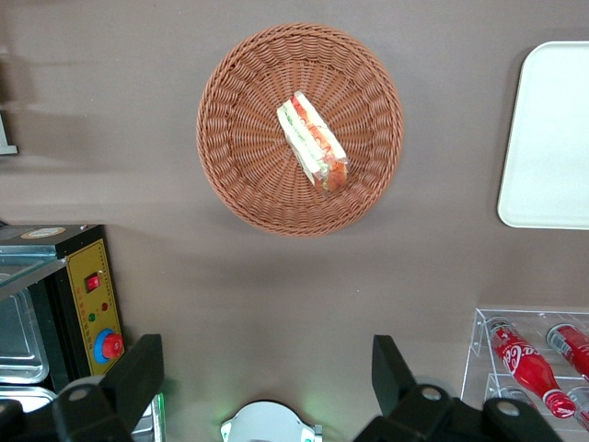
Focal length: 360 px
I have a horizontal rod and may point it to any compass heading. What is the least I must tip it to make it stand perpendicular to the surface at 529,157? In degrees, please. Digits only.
89

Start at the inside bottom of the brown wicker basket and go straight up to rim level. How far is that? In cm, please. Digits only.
4.3

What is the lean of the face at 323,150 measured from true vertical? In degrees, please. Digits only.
43

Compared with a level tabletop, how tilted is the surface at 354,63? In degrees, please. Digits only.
62

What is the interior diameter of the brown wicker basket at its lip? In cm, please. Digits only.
27.3

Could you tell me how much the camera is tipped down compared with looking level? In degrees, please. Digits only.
74

